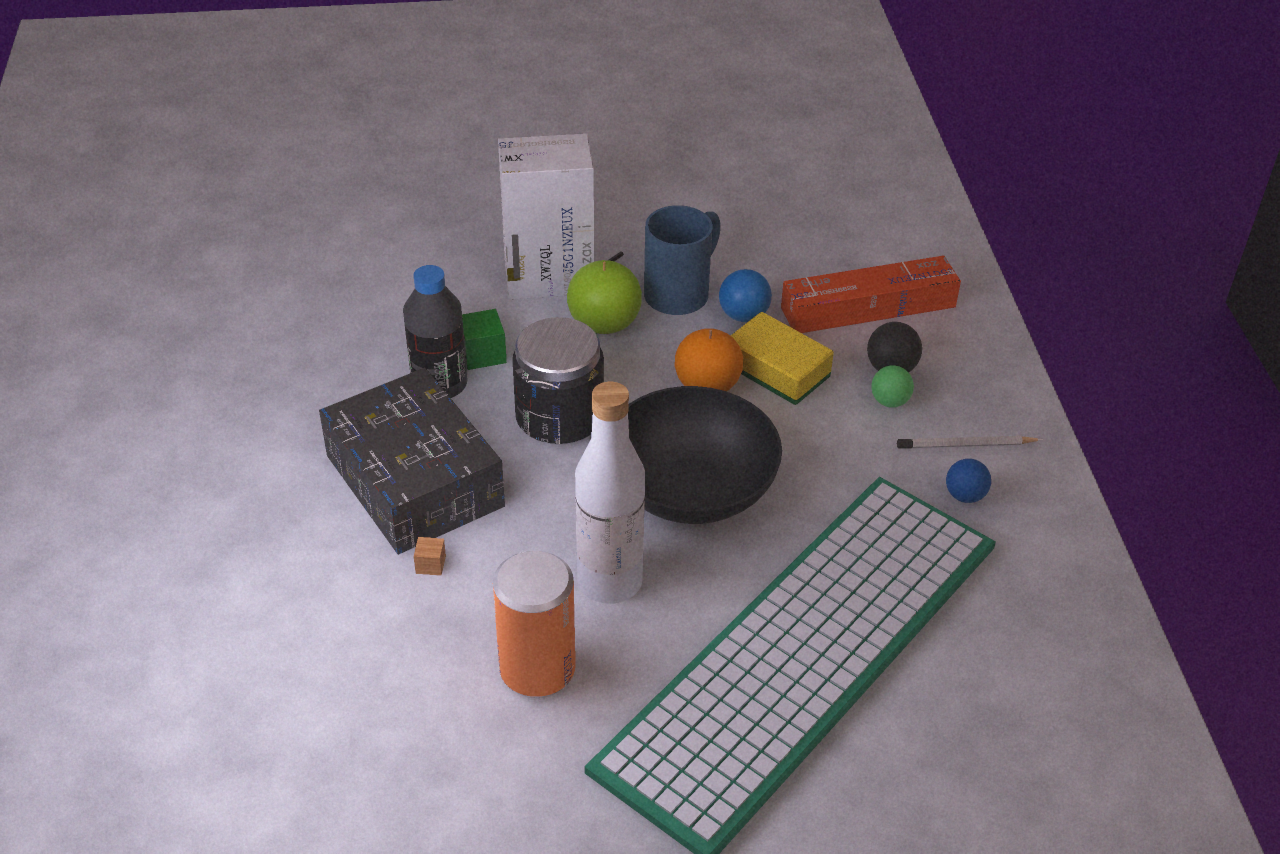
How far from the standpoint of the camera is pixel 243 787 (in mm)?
1284

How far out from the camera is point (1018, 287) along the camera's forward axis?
2846mm

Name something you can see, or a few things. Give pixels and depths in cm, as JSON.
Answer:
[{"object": "bottle", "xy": [435, 330], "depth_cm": 155.1}]

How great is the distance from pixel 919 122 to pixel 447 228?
621 mm

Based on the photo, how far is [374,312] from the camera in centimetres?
171.4

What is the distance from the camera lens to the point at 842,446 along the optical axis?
5.174 ft

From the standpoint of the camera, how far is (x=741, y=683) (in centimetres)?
134.5

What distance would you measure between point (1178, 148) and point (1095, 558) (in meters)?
1.943

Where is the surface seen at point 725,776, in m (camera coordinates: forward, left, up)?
(1.282, -0.069, -0.284)

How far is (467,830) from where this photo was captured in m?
1.258

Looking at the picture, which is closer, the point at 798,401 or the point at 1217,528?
the point at 798,401

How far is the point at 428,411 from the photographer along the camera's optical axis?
1511 millimetres

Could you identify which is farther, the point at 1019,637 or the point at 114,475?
the point at 114,475

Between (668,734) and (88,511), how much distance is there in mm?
605

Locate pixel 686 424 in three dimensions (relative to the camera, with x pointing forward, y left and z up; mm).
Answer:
(1568, -46, 2)

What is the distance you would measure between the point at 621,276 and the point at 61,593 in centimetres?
63.2

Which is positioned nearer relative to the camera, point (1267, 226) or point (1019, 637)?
point (1019, 637)

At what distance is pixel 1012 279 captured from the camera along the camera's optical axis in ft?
9.391
